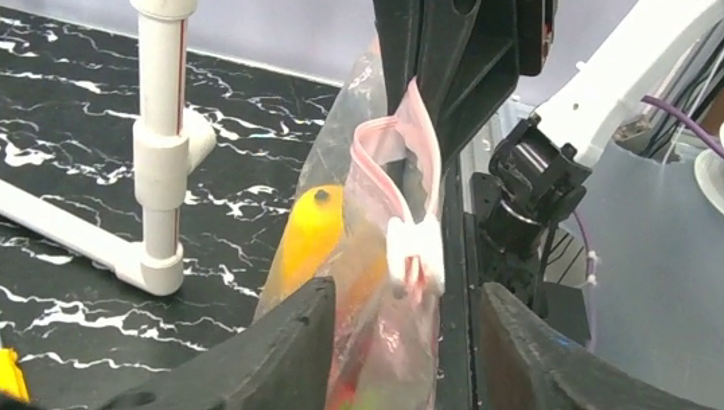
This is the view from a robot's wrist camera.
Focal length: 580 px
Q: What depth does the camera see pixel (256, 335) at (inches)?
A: 4.1 inches
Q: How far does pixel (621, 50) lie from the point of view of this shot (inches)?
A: 18.8 inches
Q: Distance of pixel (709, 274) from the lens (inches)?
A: 26.4 inches
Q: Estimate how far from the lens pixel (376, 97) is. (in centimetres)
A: 22.3 centimetres
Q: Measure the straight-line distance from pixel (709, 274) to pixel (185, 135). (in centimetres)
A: 62.3 centimetres
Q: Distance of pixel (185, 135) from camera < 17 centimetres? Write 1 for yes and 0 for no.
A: 0
